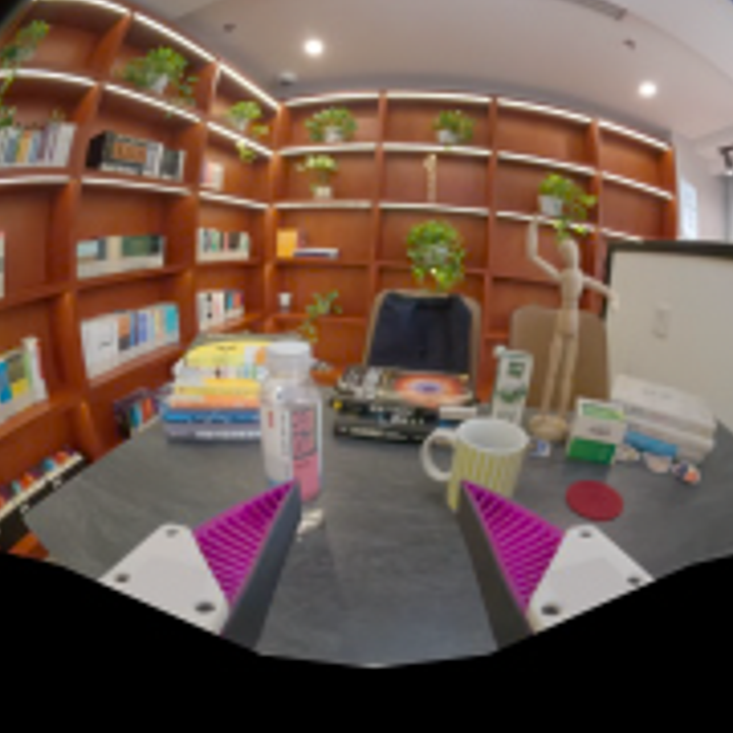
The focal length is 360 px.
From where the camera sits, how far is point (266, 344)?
624 mm

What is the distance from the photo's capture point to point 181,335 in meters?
2.02

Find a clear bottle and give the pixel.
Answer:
[291, 421]

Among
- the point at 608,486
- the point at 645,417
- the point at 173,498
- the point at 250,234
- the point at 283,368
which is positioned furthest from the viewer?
the point at 250,234

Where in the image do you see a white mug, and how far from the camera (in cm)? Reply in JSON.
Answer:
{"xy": [486, 458], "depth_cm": 33.8}

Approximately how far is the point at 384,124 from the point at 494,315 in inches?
66.48

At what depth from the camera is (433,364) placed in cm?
115.1

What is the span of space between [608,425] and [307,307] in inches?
105.00

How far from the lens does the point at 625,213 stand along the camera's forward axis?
6.581 feet

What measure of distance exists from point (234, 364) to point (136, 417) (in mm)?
1550

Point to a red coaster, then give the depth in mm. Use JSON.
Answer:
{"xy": [596, 502], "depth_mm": 360}

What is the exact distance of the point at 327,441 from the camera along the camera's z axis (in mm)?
527

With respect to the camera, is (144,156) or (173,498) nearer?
(173,498)

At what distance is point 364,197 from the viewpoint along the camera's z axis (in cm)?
245.9

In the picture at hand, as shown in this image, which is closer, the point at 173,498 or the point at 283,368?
the point at 283,368

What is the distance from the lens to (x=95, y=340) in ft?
4.35

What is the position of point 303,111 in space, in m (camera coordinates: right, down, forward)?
(-0.540, -2.071, 2.336)

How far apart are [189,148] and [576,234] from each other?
2649 millimetres

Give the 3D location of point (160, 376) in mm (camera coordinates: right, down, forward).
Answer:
(-1288, 82, 1963)

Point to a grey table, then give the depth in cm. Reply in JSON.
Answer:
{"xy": [376, 564], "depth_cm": 30.2}

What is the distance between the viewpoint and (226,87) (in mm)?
1802
